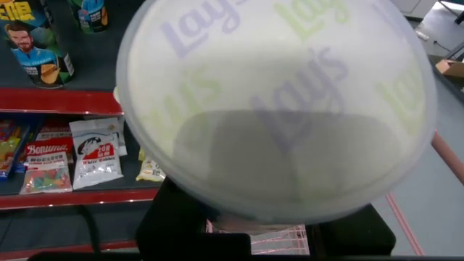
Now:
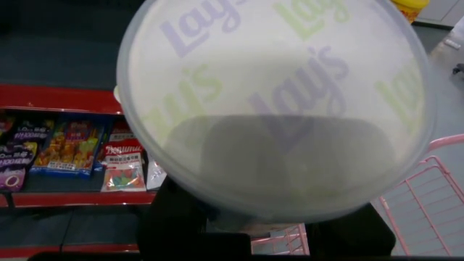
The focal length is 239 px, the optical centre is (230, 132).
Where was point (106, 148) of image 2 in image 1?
[28, 148]
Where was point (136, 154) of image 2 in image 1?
[61, 153]
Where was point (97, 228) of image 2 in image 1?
[39, 232]
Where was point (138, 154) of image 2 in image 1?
[62, 153]
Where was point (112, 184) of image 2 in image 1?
[32, 186]
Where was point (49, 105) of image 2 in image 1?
out of view
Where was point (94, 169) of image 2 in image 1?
[15, 171]
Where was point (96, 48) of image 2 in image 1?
out of view
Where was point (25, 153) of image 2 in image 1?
out of view
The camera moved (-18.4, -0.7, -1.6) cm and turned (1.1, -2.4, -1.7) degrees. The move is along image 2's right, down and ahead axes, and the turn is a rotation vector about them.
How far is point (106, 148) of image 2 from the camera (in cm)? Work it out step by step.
Same point in image 1: (28, 148)
Lens distortion: small
Corrected for the turn = (28, 148) rotated by (-1.1, 2.4, 1.7) degrees = (44, 146)
Parallax in x = 44 - 106 = -62 px
Pixels from centre = 44 - 230 = -186 px
Depth = (focal length × move right - pixels from centre × move ahead) / parallax = (239 × (-18.4) - (-186) × (-1.6)) / (-62) = (-4397.6 - 297.6) / (-62) = -4695.2 / (-62) = 75.7 cm
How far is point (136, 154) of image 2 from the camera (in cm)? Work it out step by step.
Same point in image 1: (61, 153)
Lens distortion: small
Corrected for the turn = (61, 153) rotated by (-1.1, 2.4, 1.7) degrees = (75, 152)
Parallax in x = 75 - 136 = -61 px
Pixels from centre = 75 - 230 = -155 px
Depth = (focal length × move right - pixels from centre × move ahead) / parallax = (239 × (-18.4) - (-155) × (-1.6)) / (-61) = (-4397.6 - 248) / (-61) = -4645.6 / (-61) = 76.2 cm
